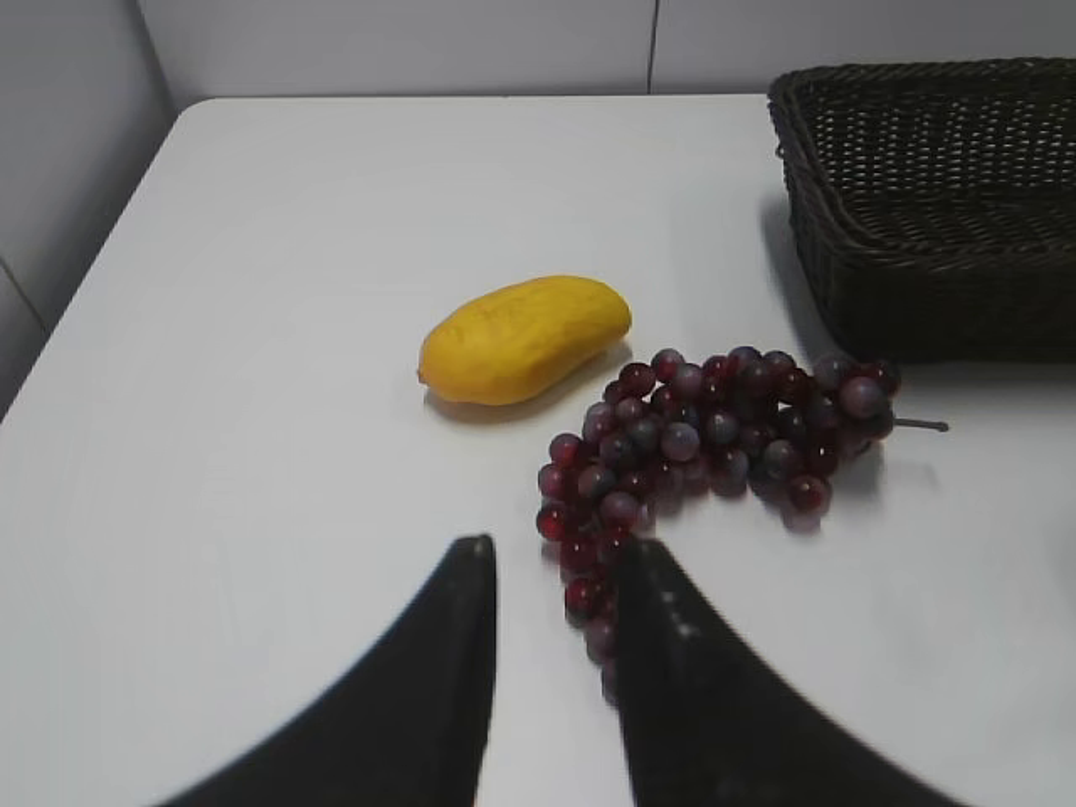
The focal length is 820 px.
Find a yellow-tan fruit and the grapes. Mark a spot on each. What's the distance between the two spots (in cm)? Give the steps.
Yellow-tan fruit: at (523, 340), depth ≈ 42.0 cm
Grapes: at (705, 453), depth ≈ 40.0 cm
Offset in the image plane ≈ 10.4 cm
Depth offset = 42.0 - 40.0 = 2.0 cm
Distance = sqrt(offset in the image plane^2 + depth offset^2) = sqrt(10.4^2 + 2.0^2) = 10.6 cm
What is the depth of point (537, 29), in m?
0.668
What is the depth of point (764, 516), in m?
0.407
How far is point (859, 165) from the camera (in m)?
0.576
